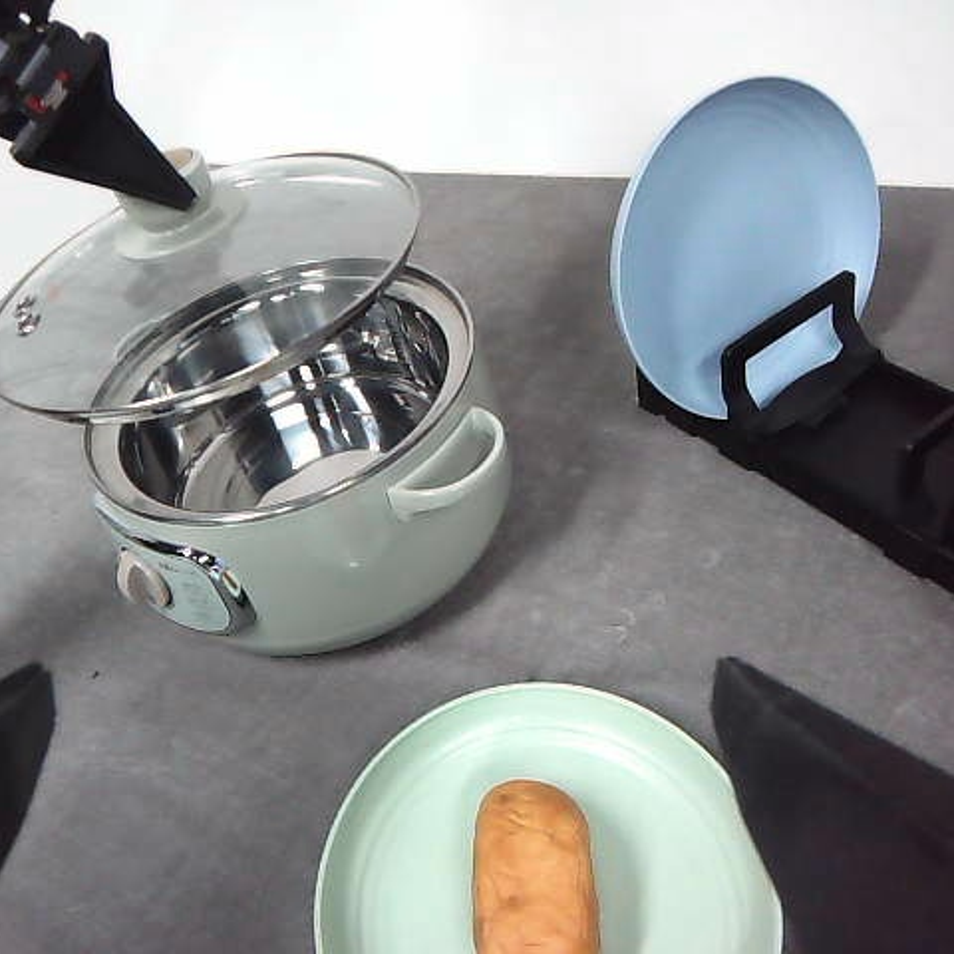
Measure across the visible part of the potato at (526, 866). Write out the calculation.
Physical span ≈ 4.9 cm
Edges: (474, 866), (591, 866)
Apparent span = 591 − 474 = 117 px
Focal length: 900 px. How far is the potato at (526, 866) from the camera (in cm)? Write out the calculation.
Distance from the camera = focal length × physical span ÷ apparent span = 900 × 4.9 ÷ 117 = 37.7 cm
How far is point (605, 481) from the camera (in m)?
0.58
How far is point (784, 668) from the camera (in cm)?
46.2
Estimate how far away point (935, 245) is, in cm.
66.7
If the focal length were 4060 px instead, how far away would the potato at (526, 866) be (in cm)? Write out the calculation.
Distance from the camera = focal length × physical span ÷ apparent span = 4060 × 4.9 ÷ 117 = 170.0 cm
